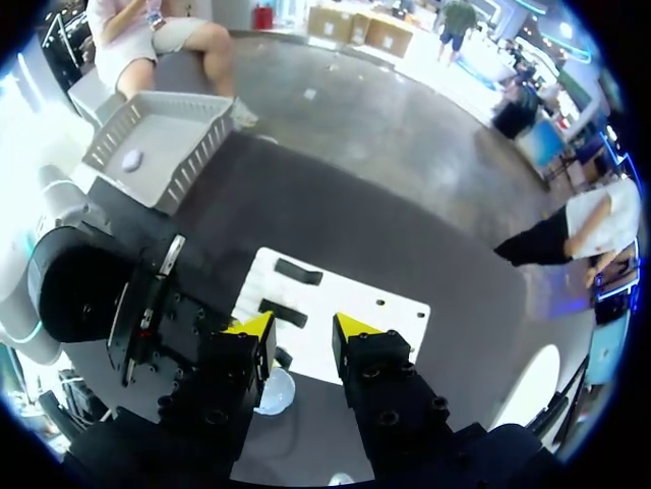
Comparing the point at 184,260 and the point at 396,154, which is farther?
the point at 396,154

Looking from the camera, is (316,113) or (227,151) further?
(316,113)

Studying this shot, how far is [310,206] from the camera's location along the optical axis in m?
0.343

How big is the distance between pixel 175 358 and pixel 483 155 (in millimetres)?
2314

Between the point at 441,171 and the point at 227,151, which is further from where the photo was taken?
the point at 441,171

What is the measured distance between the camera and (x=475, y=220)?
47.00 inches

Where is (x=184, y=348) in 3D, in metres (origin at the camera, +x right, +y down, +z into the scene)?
(-0.083, 0.073, 0.109)

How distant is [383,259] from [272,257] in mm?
173

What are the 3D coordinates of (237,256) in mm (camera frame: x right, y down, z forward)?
(-111, 28, 306)

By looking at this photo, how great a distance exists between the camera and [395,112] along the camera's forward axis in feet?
4.714

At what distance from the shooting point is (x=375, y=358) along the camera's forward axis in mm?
73

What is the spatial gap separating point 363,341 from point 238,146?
1.284 feet

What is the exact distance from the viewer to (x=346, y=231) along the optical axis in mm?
336

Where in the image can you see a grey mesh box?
(164, 138)

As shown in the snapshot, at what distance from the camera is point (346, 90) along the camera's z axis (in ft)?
4.828

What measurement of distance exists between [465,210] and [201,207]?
1528mm

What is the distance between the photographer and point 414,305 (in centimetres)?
30.5

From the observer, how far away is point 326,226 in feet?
1.097

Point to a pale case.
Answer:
(133, 159)
